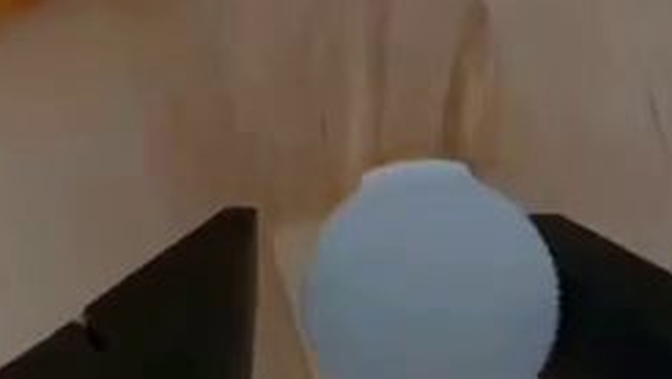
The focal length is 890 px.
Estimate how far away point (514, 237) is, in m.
0.090
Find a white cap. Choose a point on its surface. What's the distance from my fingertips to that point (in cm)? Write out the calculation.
Where the fingertips would meet: at (407, 263), depth ≈ 11.0 cm
White cap: at (429, 295), depth ≈ 8.7 cm
Forward = object depth − fingertip depth = 8.7 − 11.0 = -2.3 cm
Right of the fingertips ≈ 0.0 cm
Down from the fingertips ≈ -0.1 cm
Total distance = √(forward² + right² + down²) = √((-2.3)² + 0.0² + (-0.1)²) = 2.3 cm
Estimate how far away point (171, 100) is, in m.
0.156
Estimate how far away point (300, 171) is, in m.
0.156
